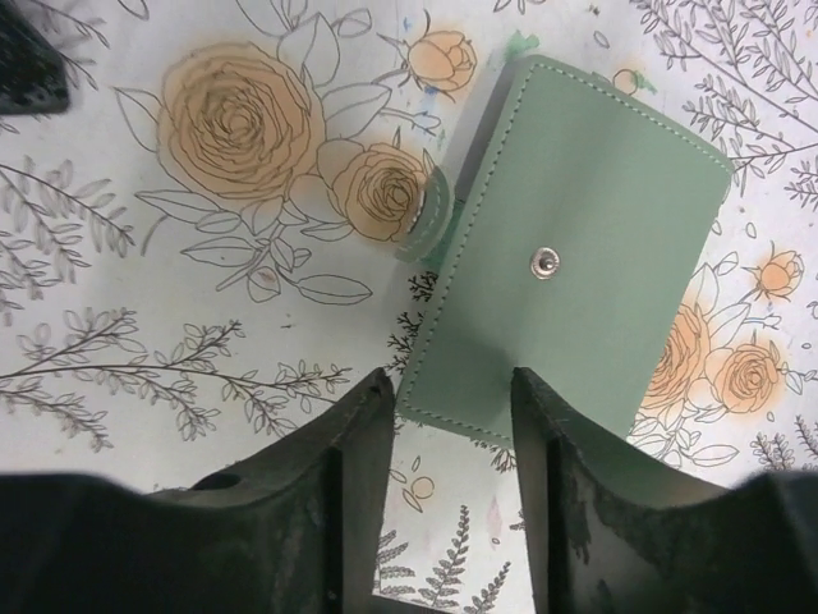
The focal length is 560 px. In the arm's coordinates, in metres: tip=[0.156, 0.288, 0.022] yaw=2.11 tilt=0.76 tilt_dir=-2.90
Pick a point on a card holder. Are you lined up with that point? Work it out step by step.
Card holder: at (598, 192)
Going straight down, the gripper lands at: (446, 375)
Gap right in the picture ≈ 0.043 m
Gap up in the picture ≈ 0.051 m
Picture right, in the arm's axes = (cos(yaw), sin(yaw)) = (cos(2.11), sin(2.11)) = (-0.513, 0.858)
Picture up, in the arm's axes = (-sin(yaw), cos(yaw)) = (-0.858, -0.513)
Move = gap right * picture right + gap up * picture up = 0.043 * (-0.513, 0.858) + 0.051 * (-0.858, -0.513) = (-0.066, 0.011) m
New position = tip + move = (0.156, 0.288) + (-0.066, 0.011) = (0.090, 0.299) m
Length of the move = sqrt((-0.066)^2 + 0.011^2) = 0.067 m
Lined up (within 0.02 m)? 0.067 >= 0.02, so no
